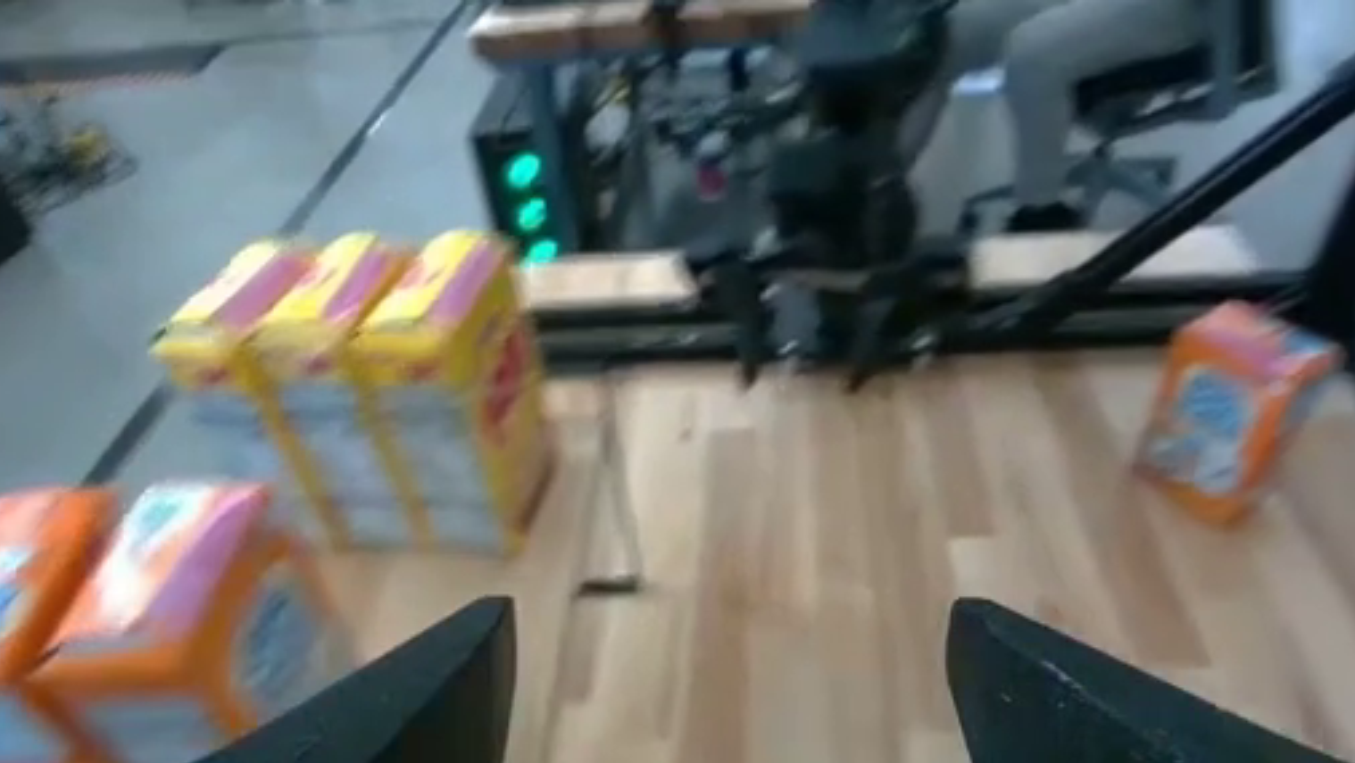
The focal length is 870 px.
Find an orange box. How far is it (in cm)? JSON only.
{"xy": [1251, 370], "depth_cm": 49.8}
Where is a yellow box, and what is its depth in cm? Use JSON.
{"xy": [298, 344], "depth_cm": 33.7}
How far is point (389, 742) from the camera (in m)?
0.069
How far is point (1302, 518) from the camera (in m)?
0.562
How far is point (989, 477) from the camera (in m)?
0.617
